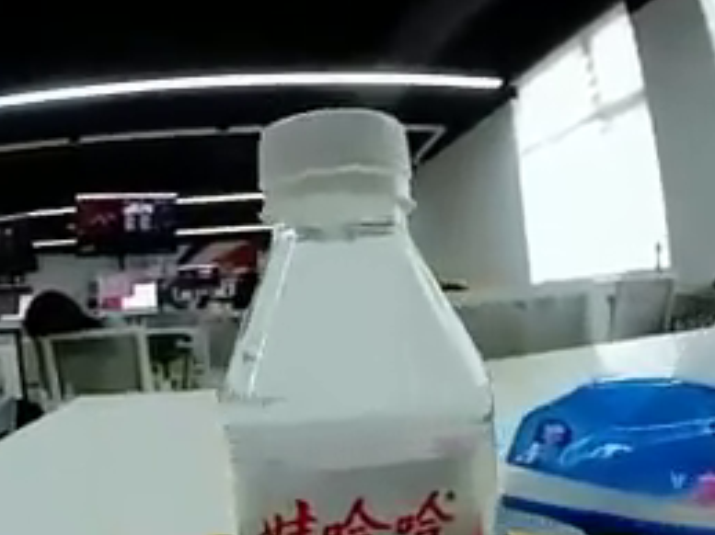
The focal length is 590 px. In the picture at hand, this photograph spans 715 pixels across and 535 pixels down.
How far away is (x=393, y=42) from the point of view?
4.434 m

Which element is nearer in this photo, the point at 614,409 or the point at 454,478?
the point at 454,478

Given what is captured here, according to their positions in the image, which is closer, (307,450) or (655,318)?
(307,450)

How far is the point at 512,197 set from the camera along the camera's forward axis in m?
5.023

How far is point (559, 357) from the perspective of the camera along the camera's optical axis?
108.7cm

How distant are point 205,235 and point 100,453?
5.013m

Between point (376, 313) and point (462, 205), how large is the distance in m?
5.779

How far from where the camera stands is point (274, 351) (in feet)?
0.355

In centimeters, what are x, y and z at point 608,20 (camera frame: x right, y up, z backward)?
(179.2, 179.0, -367.4)

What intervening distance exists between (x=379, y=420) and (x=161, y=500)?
1.272 feet

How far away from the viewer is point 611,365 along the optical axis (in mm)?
888

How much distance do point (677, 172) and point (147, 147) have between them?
183.20 inches

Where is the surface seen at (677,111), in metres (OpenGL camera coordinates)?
(1.930, 0.951, -3.078)

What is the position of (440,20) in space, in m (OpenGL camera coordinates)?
(0.614, 1.883, -4.152)

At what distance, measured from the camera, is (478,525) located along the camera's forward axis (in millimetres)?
102

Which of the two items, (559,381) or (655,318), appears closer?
(559,381)

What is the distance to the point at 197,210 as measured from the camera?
5483 millimetres

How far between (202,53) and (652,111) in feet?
10.925

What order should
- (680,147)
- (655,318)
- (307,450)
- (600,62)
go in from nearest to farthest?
1. (307,450)
2. (655,318)
3. (680,147)
4. (600,62)

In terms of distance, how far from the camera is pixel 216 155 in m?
5.570

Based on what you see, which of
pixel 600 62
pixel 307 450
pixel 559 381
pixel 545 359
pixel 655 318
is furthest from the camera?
pixel 600 62

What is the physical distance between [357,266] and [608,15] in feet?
14.429

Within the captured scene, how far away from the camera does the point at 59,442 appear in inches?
24.66
